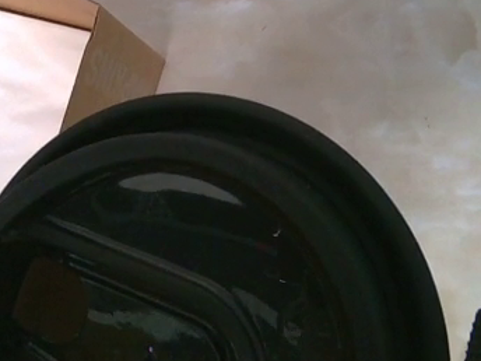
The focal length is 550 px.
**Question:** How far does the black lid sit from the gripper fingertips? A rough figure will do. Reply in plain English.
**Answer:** From the end effector fingertips to the black lid it is 17 mm.

